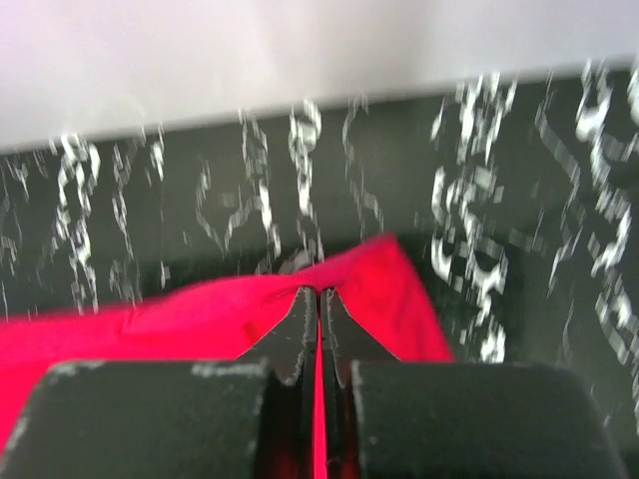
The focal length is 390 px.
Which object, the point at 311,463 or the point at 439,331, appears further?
the point at 439,331

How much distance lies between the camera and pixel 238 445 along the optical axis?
30 mm

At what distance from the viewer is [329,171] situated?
0.32 meters

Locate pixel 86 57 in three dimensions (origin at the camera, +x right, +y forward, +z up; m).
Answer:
(-0.152, 0.248, 0.120)

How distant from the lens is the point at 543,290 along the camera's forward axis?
279 millimetres

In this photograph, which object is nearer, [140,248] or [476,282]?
[476,282]

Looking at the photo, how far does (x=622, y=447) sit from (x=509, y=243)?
0.15m

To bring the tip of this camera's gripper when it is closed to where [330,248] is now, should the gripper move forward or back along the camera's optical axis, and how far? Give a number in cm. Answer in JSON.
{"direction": "forward", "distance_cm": 15.9}

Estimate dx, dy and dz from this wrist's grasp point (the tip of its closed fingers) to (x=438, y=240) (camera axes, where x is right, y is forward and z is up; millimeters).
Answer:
(89, 146, 21)

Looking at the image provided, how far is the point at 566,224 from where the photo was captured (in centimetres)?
28.2

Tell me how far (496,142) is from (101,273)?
34.5 cm

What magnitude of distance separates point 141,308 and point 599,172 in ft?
1.22

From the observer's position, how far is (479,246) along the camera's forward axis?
0.29 meters

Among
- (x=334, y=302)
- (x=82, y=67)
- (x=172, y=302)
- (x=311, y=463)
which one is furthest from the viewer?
(x=172, y=302)

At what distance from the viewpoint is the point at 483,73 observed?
300 mm

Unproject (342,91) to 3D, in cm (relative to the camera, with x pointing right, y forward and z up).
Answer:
(1.6, 31.3, 12.2)

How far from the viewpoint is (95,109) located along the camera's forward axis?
314 millimetres

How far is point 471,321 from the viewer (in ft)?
0.94

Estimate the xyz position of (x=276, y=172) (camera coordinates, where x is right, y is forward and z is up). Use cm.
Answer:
(-3.9, 32.3, 5.9)

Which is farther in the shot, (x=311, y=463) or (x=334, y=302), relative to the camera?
(x=334, y=302)

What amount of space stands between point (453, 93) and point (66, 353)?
377 mm

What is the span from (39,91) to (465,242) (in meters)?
0.33

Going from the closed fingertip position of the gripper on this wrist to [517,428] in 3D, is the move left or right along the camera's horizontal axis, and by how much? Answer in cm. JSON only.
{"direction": "right", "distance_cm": 1.7}

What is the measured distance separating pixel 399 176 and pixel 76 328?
29.5 centimetres

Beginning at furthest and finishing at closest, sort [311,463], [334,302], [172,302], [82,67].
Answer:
1. [172,302]
2. [82,67]
3. [334,302]
4. [311,463]

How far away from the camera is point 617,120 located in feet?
0.94

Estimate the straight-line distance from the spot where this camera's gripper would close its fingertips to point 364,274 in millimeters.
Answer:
141
